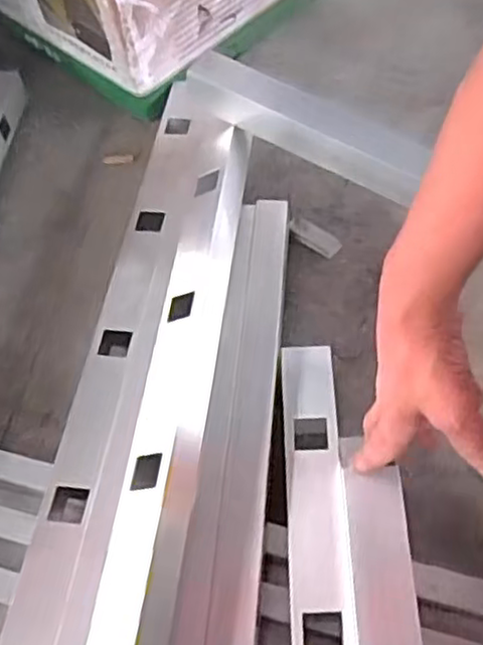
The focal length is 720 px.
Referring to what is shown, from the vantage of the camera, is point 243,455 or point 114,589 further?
point 243,455

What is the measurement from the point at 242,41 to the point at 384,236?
0.314 metres

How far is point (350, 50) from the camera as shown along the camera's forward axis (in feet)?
2.649

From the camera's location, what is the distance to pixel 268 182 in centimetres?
73.4

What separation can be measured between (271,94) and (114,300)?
23.8 cm

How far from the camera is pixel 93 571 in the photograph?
0.526 m

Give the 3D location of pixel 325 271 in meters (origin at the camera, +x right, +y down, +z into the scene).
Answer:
(0.080, -0.050, 0.681)

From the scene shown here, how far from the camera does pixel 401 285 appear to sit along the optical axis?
40.1cm

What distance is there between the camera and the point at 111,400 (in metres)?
0.593

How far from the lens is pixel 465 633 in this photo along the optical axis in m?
0.522

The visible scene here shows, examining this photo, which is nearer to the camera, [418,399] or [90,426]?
[418,399]

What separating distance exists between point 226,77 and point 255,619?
44.8 cm

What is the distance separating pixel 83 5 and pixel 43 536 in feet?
1.679

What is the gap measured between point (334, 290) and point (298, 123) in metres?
0.159

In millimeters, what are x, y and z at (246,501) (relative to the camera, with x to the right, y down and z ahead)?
(4, 132, 558)

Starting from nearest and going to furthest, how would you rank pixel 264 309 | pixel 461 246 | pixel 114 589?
pixel 461 246, pixel 114 589, pixel 264 309

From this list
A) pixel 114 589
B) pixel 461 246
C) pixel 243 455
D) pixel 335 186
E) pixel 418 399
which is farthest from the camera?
pixel 335 186

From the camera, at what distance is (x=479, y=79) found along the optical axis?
325 mm

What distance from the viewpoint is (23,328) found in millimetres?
692

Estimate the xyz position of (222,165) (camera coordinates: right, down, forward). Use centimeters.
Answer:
(-1.8, -15.3, 68.6)

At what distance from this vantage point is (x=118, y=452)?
0.574m

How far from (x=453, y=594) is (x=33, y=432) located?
35.4 cm

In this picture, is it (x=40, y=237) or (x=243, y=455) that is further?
(x=40, y=237)
